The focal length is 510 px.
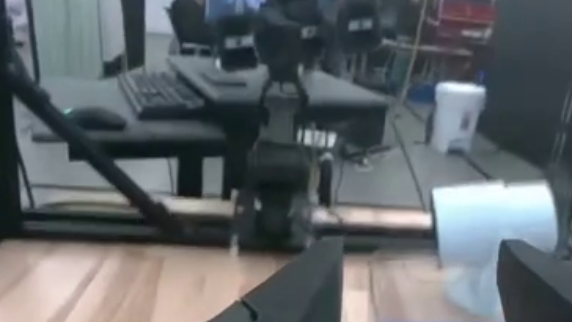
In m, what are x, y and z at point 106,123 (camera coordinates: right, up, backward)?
(-0.342, 0.073, -1.065)

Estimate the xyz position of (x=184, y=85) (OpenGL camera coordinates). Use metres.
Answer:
(-0.247, 0.189, -1.353)

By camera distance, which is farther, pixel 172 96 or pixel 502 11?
pixel 502 11

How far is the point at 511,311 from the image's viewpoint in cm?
9.0

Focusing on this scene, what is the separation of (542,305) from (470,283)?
0.620 meters

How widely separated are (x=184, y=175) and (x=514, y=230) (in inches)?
28.62

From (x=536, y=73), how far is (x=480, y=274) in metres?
3.786

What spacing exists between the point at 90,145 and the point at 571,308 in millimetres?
741

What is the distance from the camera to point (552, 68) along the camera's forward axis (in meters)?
3.719

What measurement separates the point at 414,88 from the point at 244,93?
3.913 meters

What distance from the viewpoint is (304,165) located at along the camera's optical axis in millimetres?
733

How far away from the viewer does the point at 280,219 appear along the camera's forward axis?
0.757m

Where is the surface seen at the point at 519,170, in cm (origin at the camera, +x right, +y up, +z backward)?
(192.2, -7.7, -396.5)

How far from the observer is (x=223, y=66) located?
1.917 feet

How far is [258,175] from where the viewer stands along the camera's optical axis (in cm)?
73.8

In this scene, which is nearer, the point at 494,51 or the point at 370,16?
the point at 370,16

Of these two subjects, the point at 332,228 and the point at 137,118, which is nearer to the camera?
the point at 332,228

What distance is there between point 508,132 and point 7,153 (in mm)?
4146

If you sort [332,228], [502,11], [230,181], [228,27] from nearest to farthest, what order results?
[228,27] → [332,228] → [230,181] → [502,11]

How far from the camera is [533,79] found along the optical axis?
3894 mm

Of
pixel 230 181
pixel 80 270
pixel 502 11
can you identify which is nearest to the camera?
pixel 80 270

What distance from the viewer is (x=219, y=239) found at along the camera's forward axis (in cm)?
76.7

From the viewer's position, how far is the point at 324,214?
86.0cm
